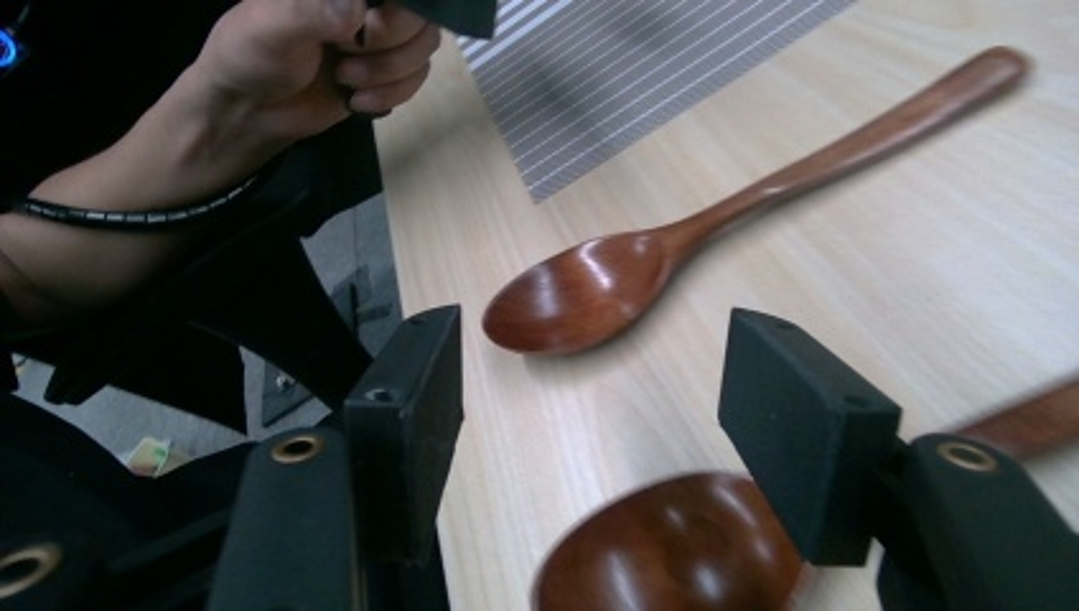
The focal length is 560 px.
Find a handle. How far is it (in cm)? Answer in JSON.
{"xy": [1029, 428], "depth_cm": 11.4}
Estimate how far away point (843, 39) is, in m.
0.21
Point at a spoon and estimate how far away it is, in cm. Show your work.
Location: (578, 299)
Edge pixels: (495, 340), (1019, 78)
Size in pixels = √((1019 − 495)² + (340 − 78)²) = 586 px
Real size ≈ 17.9 cm
Distance = focal length × real size ÷ size in pixels = 560 × 17.9 ÷ 586 = 17.1 cm
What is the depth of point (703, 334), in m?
0.17
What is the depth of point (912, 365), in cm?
13.9
